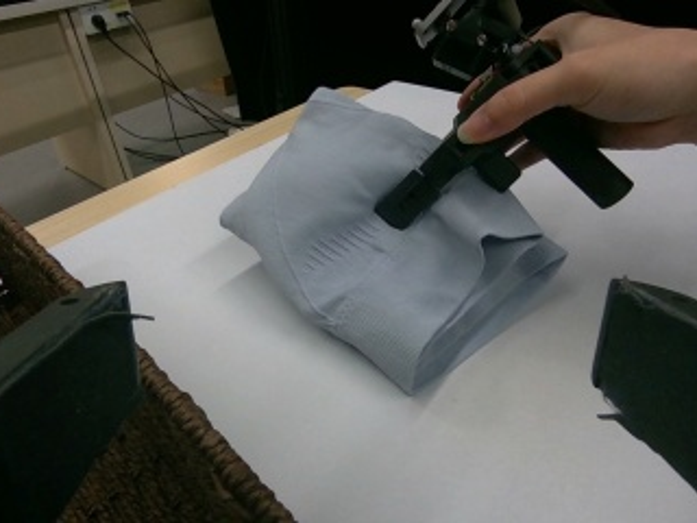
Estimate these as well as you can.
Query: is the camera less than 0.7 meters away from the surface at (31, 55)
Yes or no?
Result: No
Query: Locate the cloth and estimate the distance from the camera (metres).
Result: (356, 262), 0.31 meters
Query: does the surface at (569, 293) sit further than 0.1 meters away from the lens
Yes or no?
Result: Yes
